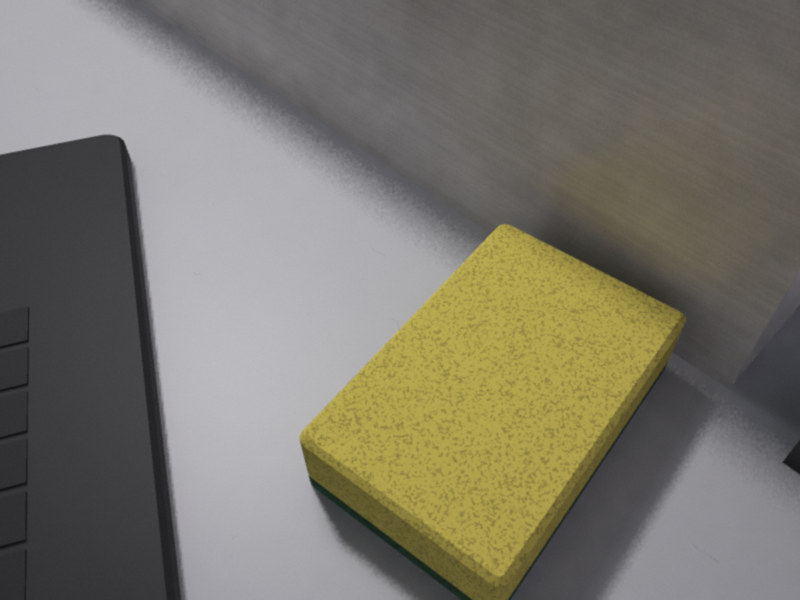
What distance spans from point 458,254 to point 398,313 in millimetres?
39

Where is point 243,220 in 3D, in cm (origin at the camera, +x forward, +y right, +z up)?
(32.6, -6.7, 3.4)

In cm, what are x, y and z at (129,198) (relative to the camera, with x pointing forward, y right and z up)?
(32.0, -11.3, 4.2)

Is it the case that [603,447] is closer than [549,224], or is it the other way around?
[603,447]

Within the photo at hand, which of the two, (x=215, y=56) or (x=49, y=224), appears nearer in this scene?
(x=49, y=224)

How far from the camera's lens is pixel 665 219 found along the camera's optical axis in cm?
24.5

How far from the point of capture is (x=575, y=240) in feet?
0.93

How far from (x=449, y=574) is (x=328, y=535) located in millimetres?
43

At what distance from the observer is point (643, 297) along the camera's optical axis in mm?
256

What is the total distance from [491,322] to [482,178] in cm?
7.5

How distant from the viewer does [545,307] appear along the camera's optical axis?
0.25m

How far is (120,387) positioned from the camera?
0.853 ft

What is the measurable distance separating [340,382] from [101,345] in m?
0.09

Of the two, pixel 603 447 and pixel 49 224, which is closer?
pixel 603 447

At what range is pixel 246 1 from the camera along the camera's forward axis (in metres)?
0.35

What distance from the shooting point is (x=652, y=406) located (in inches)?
10.44

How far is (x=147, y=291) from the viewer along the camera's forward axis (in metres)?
0.30
